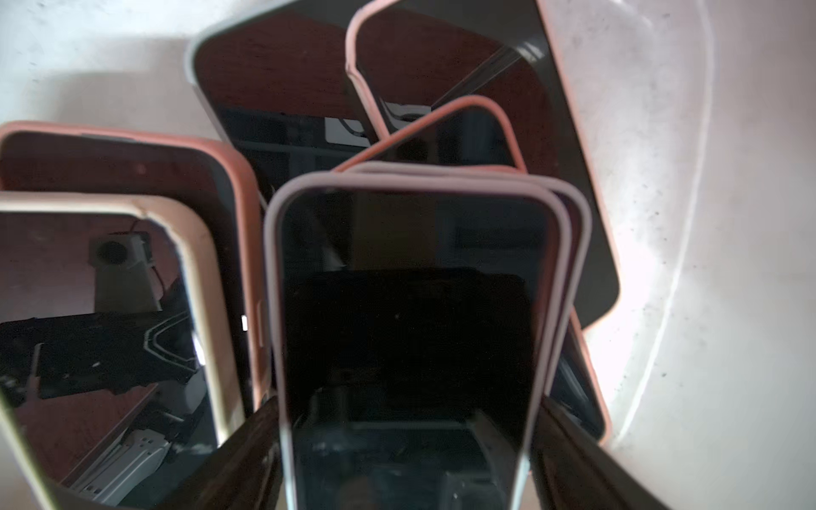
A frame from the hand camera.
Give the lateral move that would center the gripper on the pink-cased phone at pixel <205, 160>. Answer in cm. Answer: left by 5.8
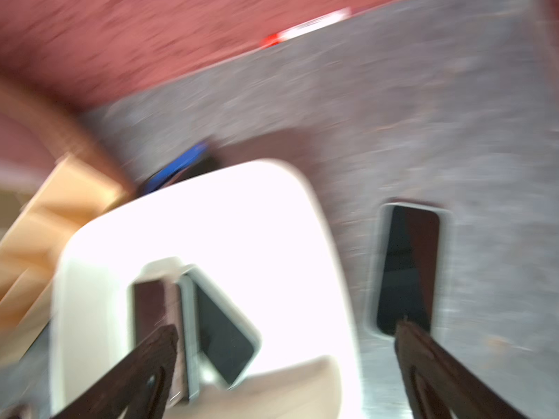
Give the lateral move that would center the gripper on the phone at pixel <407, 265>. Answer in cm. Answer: right by 15.0
